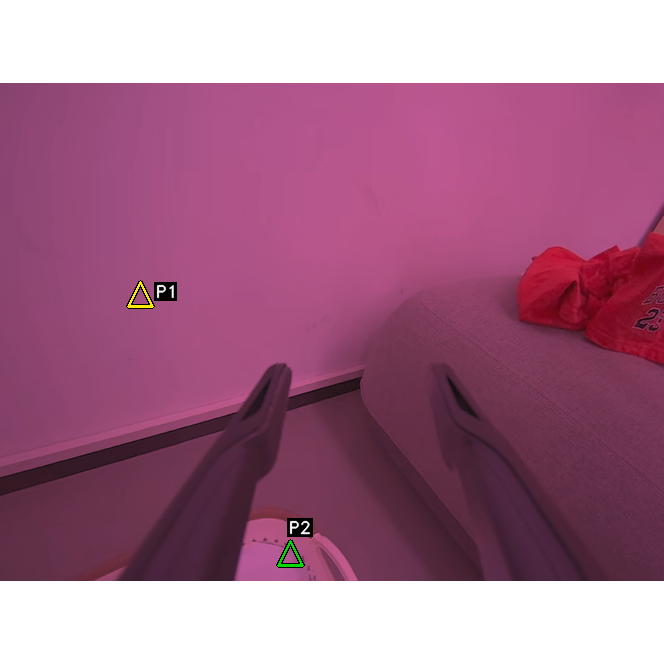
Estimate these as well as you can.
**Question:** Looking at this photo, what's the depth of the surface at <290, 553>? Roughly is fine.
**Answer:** About 398 mm.

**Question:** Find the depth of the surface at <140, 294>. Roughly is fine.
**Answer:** About 445 mm.

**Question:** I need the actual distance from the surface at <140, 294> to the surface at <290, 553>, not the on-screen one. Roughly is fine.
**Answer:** About 376 mm.

